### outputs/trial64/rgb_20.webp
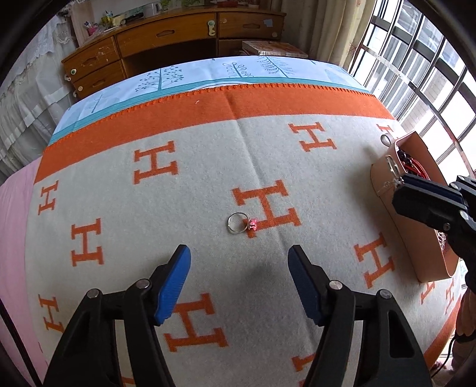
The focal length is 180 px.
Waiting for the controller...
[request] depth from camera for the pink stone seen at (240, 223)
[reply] 14.3 cm
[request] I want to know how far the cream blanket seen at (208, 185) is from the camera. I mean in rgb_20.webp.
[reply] 15.6 cm
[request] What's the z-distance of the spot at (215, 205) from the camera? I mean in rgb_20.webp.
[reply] 14.8 cm
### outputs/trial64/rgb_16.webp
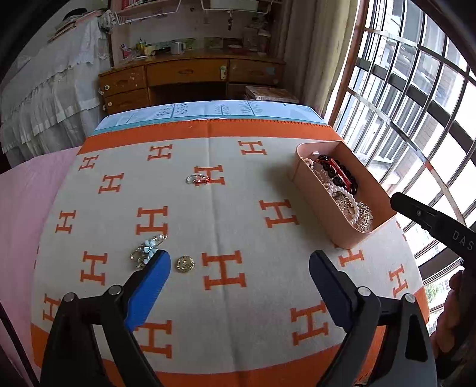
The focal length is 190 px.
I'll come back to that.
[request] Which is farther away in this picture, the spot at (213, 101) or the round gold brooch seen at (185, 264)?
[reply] the spot at (213, 101)
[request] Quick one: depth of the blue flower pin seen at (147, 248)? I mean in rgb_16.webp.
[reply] 18.4 cm
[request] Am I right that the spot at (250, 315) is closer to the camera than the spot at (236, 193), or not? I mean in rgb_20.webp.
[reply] yes
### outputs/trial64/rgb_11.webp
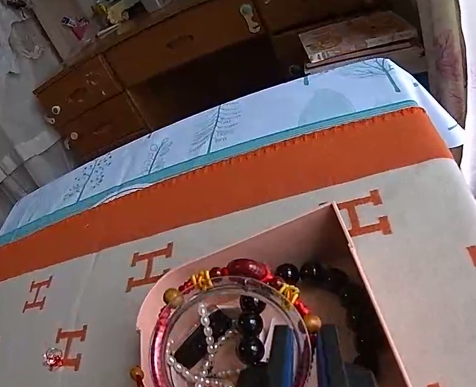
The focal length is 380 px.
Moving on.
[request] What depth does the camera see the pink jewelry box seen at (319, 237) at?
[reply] 21.6 cm
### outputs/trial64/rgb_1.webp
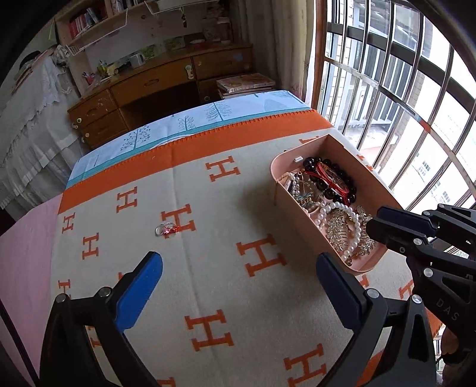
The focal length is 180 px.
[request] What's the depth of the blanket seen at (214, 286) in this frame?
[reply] 19.3 cm
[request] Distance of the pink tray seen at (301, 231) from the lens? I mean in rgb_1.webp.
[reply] 20.7 cm
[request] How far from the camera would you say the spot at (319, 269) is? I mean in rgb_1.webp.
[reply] 10.4 cm
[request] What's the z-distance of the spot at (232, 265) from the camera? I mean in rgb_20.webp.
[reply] 13.0 cm
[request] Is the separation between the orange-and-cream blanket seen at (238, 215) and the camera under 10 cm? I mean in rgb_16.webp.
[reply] no
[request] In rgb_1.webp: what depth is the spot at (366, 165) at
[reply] 26.7 cm
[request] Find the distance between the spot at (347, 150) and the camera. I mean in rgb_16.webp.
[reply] 30.2 cm
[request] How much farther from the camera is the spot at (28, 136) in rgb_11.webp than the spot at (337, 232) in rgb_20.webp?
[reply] 112.9 cm
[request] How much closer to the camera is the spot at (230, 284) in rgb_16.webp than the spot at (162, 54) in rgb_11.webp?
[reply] 89.5 cm
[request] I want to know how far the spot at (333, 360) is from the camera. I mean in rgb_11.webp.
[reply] 9.0 cm
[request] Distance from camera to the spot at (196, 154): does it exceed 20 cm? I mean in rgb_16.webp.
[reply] yes
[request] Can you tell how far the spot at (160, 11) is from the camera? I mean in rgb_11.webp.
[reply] 107.4 cm
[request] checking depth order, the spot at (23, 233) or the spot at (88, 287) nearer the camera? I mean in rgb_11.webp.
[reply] the spot at (88, 287)
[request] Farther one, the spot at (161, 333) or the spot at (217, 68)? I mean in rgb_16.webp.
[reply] the spot at (217, 68)
